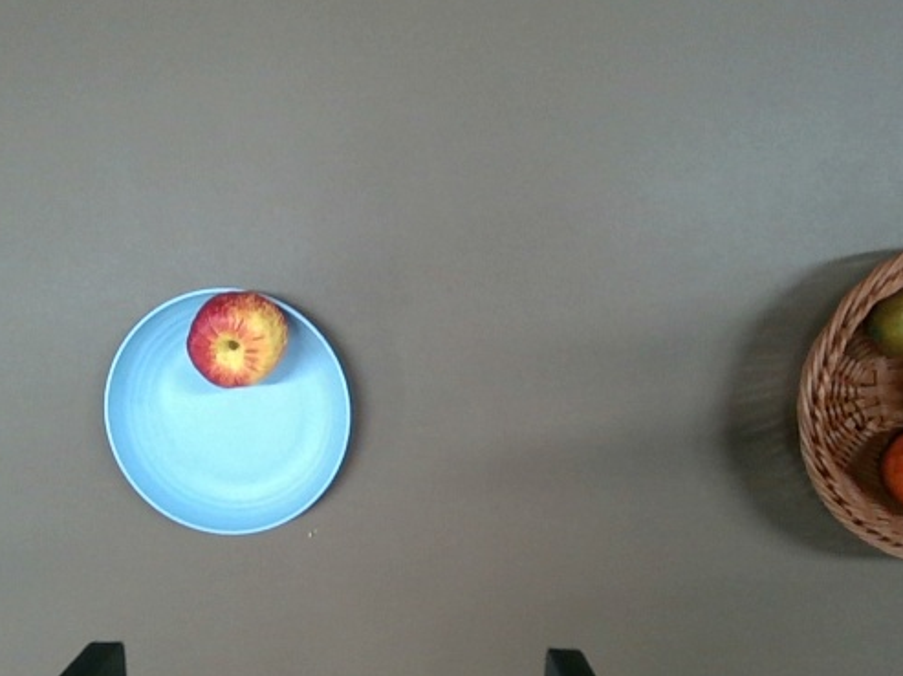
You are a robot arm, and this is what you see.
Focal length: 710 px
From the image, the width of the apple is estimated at 7.4 cm.
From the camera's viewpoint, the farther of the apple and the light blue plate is the light blue plate.
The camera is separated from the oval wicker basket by 54.9 cm.
